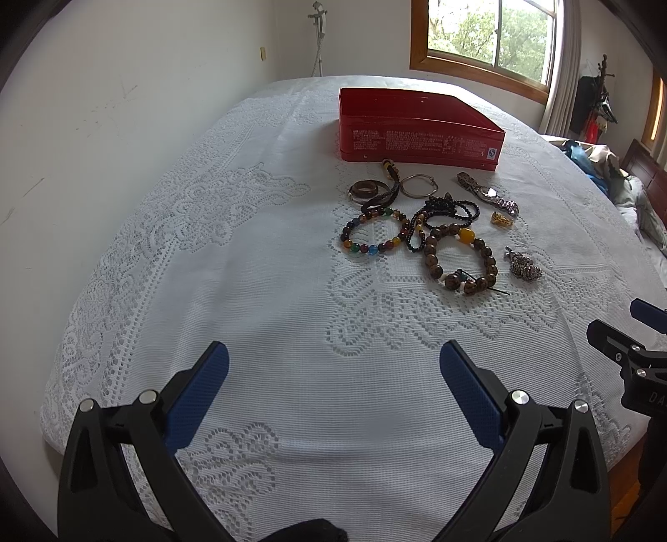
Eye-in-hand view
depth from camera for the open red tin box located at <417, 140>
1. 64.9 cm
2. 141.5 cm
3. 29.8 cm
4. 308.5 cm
3
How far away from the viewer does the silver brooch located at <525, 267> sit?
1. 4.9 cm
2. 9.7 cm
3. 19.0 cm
3
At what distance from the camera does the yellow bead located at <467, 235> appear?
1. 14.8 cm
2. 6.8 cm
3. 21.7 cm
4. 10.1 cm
3
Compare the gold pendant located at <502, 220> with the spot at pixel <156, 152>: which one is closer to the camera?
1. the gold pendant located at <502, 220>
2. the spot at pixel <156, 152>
1
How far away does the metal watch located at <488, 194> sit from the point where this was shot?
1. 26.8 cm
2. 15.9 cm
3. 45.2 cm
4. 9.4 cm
1
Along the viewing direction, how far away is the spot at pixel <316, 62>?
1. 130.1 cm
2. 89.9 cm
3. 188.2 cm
1
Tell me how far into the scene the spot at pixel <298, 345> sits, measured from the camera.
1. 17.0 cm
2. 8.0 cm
1
